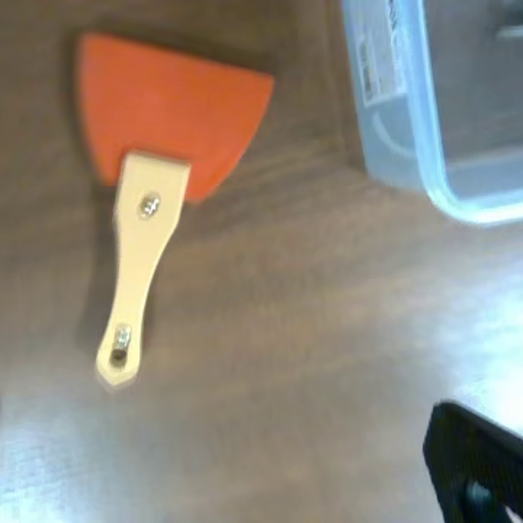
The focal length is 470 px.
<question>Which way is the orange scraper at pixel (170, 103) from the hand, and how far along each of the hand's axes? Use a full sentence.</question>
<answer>Seen from the gripper's frame, the fingertips reach the orange scraper by moving 1.7cm to the left, 3.9cm up and 18.2cm forward.</answer>
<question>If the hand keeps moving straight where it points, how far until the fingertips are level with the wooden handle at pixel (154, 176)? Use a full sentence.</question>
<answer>Only counting the approach direction, the wooden handle is forward of the fingertip plane by 17.0cm.</answer>
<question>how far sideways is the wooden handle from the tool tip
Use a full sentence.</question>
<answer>The horizontal offset in the image from the tool tip to the wooden handle is 2.6cm to the left.</answer>
